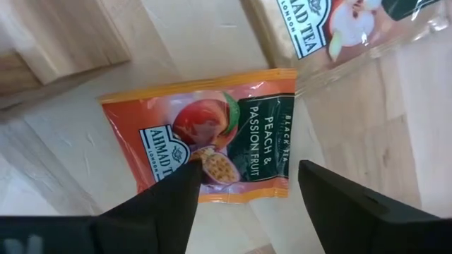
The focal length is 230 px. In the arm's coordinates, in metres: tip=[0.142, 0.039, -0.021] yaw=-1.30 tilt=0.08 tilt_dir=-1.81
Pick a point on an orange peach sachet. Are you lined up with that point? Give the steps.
Orange peach sachet: at (211, 144)
Going straight down, the gripper lands at: (248, 166)
Error right in the image ≈ -0.018 m
Error up in the image ≈ 0.018 m
Image right, in the arm's axes = (cos(yaw), sin(yaw)) = (cos(-1.30), sin(-1.30)) = (0.267, -0.964)
Image up, in the arm's axes = (-sin(yaw), cos(yaw)) = (0.964, 0.267)
Move = error right * image right + error up * image up = -0.018 * (0.267, -0.964) + 0.018 * (0.964, 0.267) = (0.013, 0.022) m
Target = tip + move = (0.142, 0.039) + (0.013, 0.022) = (0.155, 0.061) m
Distance to move = sqrt(0.013^2 + 0.022^2) = 0.026 m
Lined up (within 0.02 m)? 0.026 >= 0.02, so no
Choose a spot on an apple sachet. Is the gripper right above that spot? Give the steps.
Apple sachet: at (354, 20)
Going straight down, the gripper lands at: (248, 166)
Error right in the image ≈ 0.033 m
Error up in the image ≈ 0.063 m
Image right, in the arm's axes = (cos(yaw), sin(yaw)) = (cos(-1.30), sin(-1.30)) = (0.267, -0.964)
Image up, in the arm's axes = (-sin(yaw), cos(yaw)) = (0.964, 0.267)
Move = error right * image right + error up * image up = 0.033 * (0.267, -0.964) + 0.063 * (0.964, 0.267) = (0.070, -0.015) m
Target = tip + move = (0.142, 0.039) + (0.070, -0.015) = (0.212, 0.024) m
Distance to move = sqrt(0.070^2 + (-0.015)^2) = 0.072 m
Lined up (within 0.02 m)? 0.072 >= 0.02, so no
